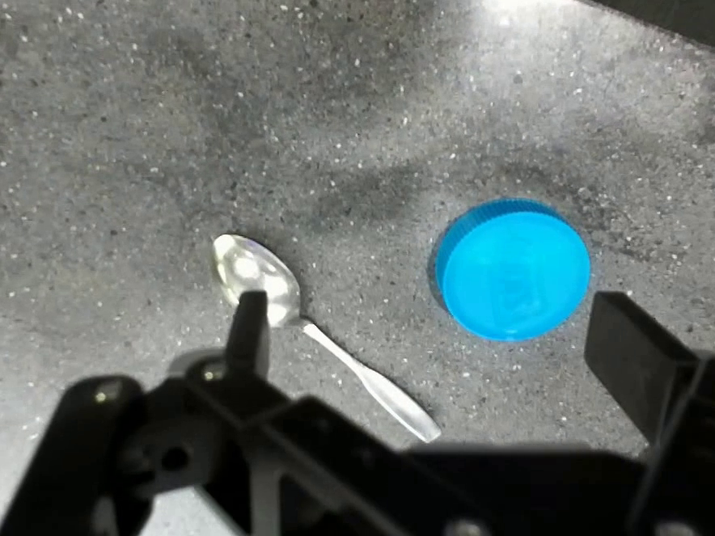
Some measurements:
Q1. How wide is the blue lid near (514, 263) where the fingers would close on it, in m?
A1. 0.070

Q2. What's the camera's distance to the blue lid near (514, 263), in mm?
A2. 288

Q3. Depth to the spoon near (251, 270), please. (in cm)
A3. 30.5

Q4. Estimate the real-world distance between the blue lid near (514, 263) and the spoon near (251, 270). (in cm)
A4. 13.0

